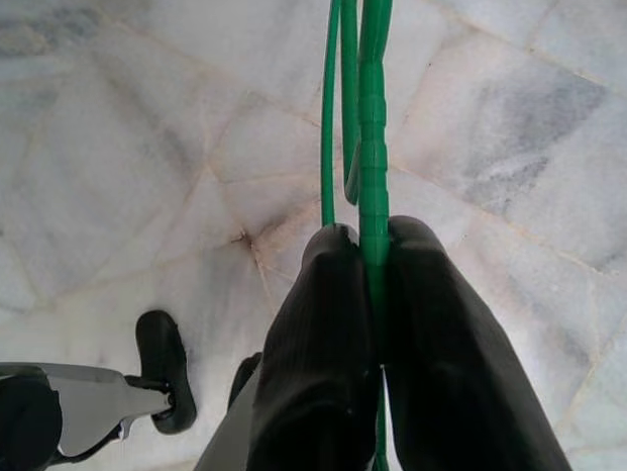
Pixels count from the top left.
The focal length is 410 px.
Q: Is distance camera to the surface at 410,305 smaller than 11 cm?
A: yes
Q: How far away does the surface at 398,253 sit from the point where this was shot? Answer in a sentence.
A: Measured from the camera, the surface at 398,253 is 7.4 cm away.
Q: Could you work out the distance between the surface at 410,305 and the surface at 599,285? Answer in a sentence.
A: A straight line from the surface at 410,305 to the surface at 599,285 would be 70.6 cm long.
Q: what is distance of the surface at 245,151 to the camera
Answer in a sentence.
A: The depth of the surface at 245,151 is 65.9 cm.
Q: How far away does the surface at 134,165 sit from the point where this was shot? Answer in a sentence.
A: From where the picture was taken, the surface at 134,165 is about 69.3 cm away.
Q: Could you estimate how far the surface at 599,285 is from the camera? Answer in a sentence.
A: Looking through the camera, the surface at 599,285 is about 62.7 cm away.
